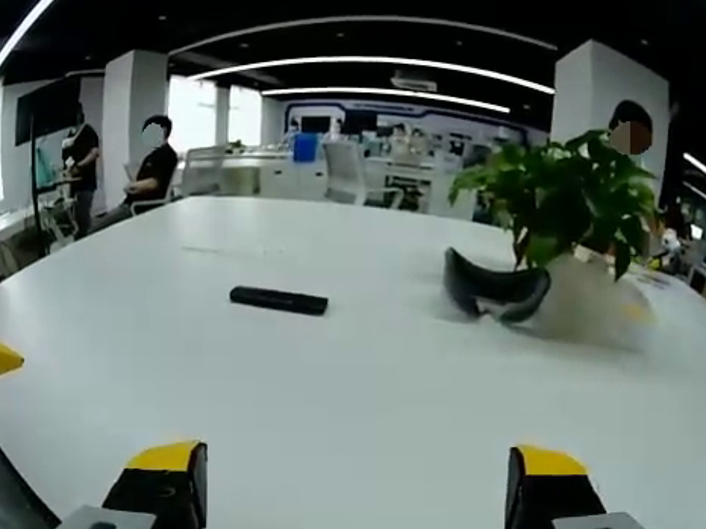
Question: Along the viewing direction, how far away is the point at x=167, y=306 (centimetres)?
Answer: Around 42.1 centimetres

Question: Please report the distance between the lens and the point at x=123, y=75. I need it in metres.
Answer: Around 2.591 metres

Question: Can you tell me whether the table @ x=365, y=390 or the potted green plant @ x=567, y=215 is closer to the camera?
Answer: The table

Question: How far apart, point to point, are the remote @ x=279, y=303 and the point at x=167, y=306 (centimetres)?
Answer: Around 17.7 centimetres

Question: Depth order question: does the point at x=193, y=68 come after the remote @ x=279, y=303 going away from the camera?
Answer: Yep

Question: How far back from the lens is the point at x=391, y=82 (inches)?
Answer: Around 202.4 inches

